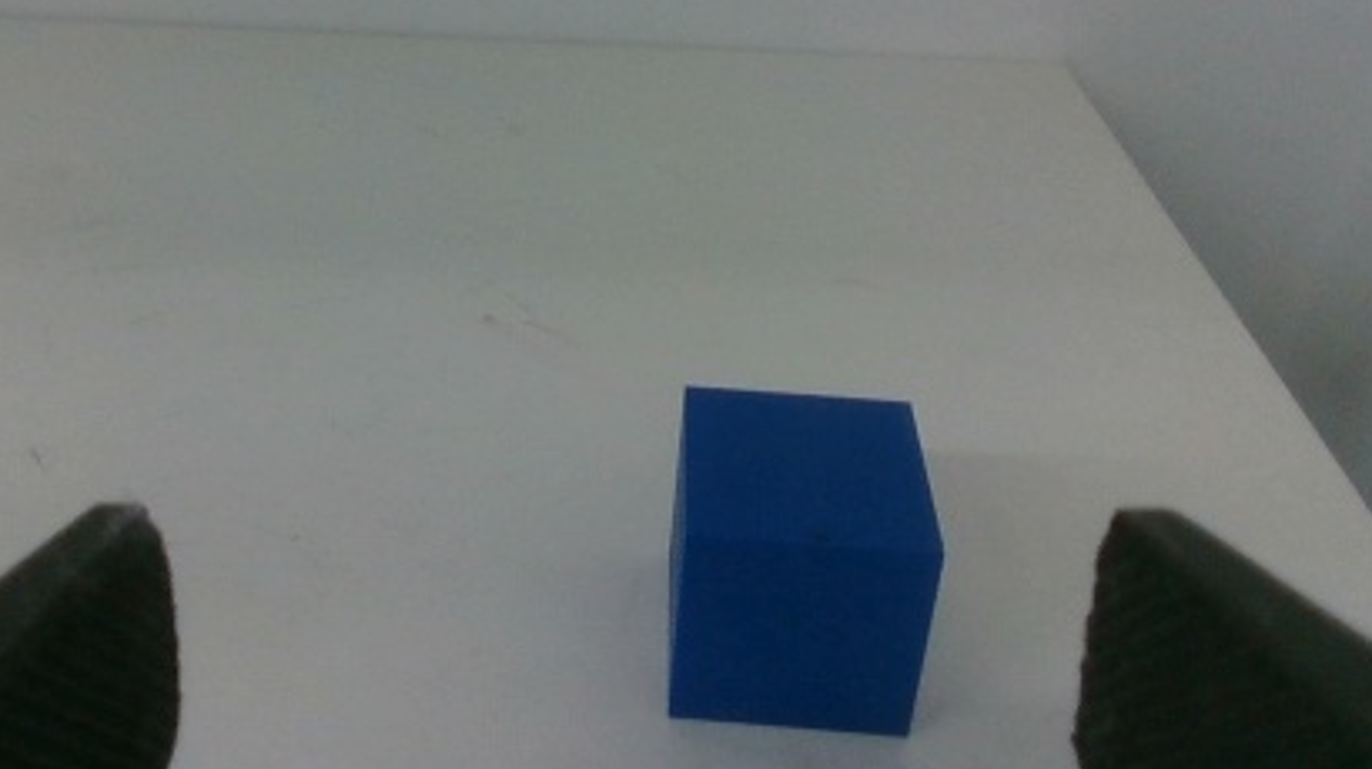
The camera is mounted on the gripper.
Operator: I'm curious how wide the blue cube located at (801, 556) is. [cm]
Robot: 5.1 centimeters.
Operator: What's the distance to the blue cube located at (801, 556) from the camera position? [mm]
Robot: 286 millimeters.
